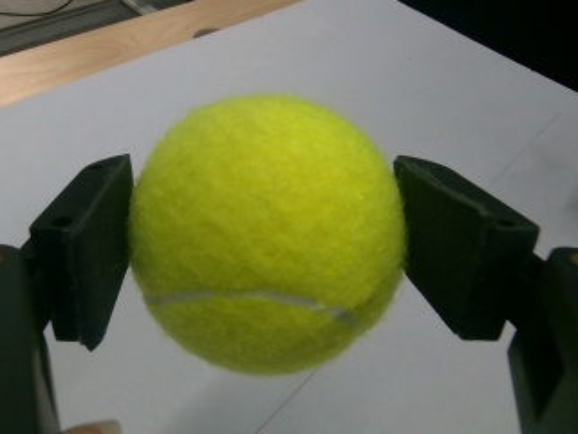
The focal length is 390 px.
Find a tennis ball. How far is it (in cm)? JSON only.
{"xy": [266, 219], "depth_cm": 7.0}
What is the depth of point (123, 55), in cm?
41.1
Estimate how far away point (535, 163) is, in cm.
34.7
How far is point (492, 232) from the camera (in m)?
0.074
